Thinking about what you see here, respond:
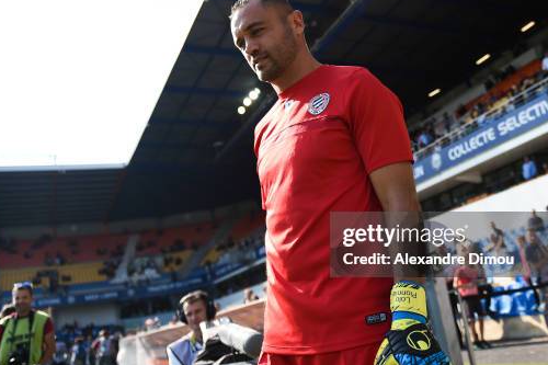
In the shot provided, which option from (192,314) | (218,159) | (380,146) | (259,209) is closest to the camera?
(380,146)

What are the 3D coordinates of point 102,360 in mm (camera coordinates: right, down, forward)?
(-6158, 6370, 18790)

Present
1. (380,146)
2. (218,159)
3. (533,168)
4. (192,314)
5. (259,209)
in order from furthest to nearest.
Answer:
(259,209) > (218,159) > (533,168) > (192,314) > (380,146)

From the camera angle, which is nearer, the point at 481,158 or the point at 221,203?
the point at 481,158

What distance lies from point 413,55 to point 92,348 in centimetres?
1810

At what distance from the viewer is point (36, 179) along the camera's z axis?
100 feet

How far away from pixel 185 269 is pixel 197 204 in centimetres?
564

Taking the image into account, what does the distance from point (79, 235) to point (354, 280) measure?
40912 millimetres

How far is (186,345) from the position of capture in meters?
5.20

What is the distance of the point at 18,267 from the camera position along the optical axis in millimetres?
34968

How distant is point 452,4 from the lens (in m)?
17.5

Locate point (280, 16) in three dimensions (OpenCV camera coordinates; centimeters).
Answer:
(2, -57, 178)

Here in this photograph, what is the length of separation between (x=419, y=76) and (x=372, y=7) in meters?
6.45

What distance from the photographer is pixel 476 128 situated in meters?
17.6

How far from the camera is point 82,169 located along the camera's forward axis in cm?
3004

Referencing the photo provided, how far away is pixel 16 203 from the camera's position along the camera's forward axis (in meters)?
33.6

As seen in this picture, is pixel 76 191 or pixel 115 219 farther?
pixel 115 219

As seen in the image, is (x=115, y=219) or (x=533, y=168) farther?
(x=115, y=219)

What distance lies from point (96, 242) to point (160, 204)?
589 cm

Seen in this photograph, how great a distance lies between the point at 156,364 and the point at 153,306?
27752mm

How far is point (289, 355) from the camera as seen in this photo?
1.56 metres

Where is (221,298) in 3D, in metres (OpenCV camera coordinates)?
(-3.27, 7.29, 32.84)

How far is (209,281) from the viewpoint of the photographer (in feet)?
109
